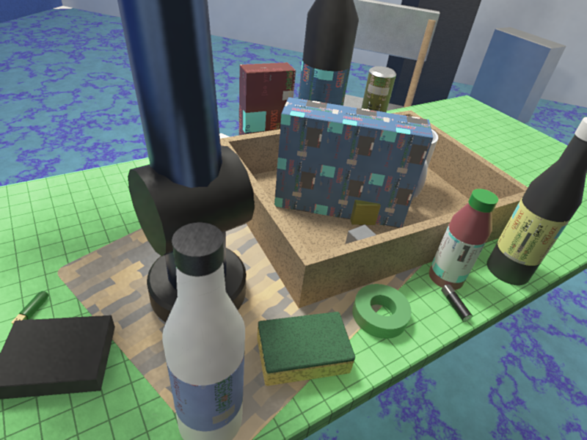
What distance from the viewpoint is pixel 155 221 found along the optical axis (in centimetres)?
37.4

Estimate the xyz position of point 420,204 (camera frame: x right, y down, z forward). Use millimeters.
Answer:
(214, -27, 693)

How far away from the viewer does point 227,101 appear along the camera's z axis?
275.7 cm

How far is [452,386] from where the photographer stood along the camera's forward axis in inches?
51.03

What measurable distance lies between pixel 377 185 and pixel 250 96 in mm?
258

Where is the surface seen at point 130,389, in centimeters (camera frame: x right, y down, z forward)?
(-16.2, 16.8, 40.6)

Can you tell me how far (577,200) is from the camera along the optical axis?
483mm

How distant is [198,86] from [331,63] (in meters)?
0.427

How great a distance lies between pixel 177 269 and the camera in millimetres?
252

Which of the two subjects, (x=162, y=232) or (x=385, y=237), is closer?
(x=162, y=232)

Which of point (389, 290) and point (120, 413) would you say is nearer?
point (120, 413)

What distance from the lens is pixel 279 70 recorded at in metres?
0.670

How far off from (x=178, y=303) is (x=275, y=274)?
0.274 metres

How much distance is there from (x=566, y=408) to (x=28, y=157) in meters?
2.462

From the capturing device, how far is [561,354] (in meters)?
1.429

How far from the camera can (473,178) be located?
700mm

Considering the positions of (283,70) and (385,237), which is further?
(283,70)
